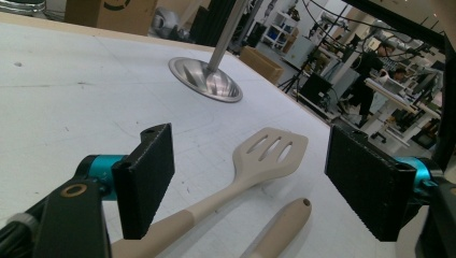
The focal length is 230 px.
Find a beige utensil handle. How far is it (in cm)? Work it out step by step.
Position in the image: (284, 230)
Edge pixels: (273, 224), (292, 238)
Size in pixels = sqrt((292 - 273)^2 + (238 - 224)^2) = 24 px
Physical size ≈ 2.0 cm
Distance from the camera = focal length * physical size / size in pixels = 230 * 2.0 / 24 = 19.2 cm
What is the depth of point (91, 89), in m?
0.255
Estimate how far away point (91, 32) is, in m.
0.363
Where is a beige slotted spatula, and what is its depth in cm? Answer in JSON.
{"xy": [268, 155], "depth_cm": 27.3}
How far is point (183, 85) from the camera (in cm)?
37.3
